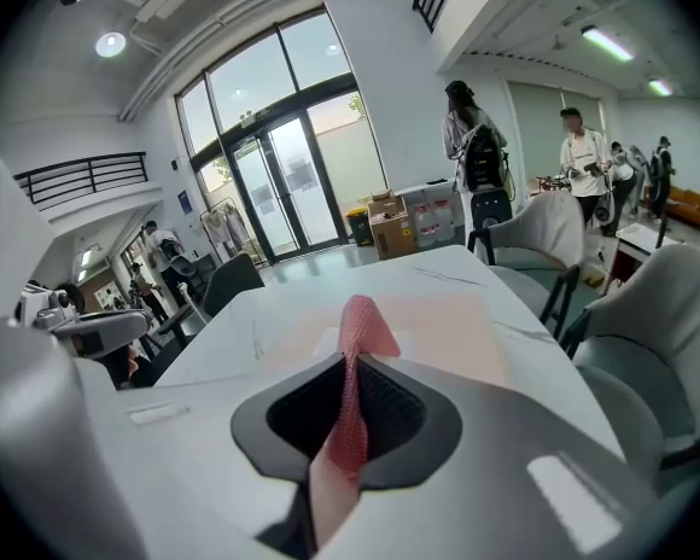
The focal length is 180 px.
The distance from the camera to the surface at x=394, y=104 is 1.77 meters.
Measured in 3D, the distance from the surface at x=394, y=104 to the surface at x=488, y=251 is 2.41 meters.
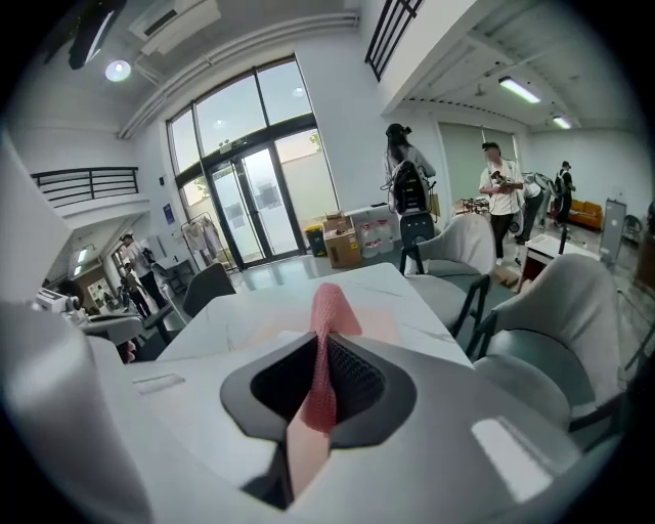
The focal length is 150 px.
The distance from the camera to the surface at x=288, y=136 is 2.42 meters.
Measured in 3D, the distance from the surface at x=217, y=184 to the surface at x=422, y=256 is 3.69 meters.
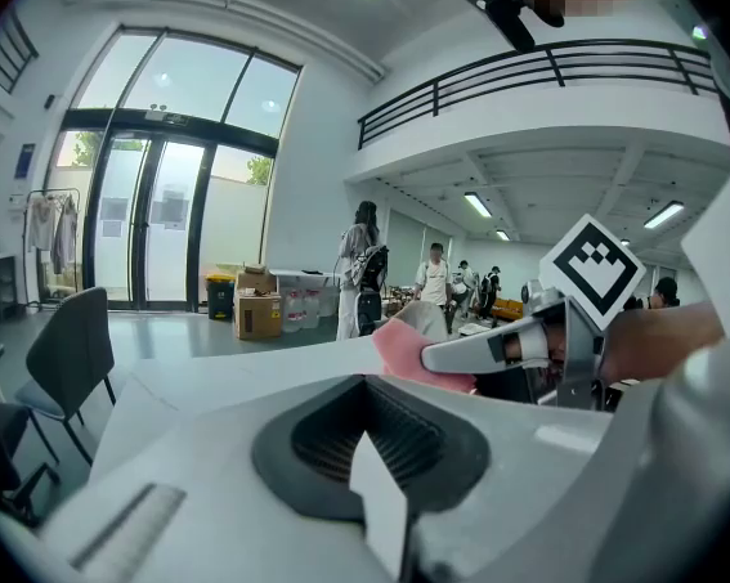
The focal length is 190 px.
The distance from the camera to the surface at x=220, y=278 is 2.09 meters.
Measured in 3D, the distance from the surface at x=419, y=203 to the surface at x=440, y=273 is 2.37 meters.
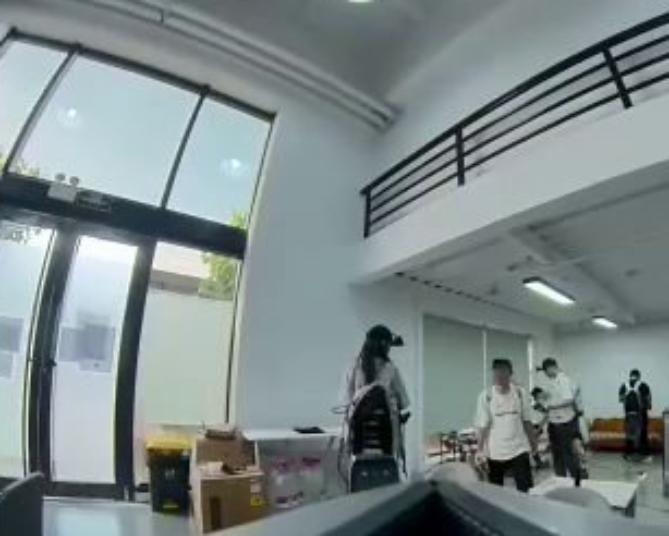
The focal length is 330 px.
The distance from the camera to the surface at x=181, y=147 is 3.52 meters.
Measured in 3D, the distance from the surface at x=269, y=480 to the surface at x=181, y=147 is 3.30 meters.
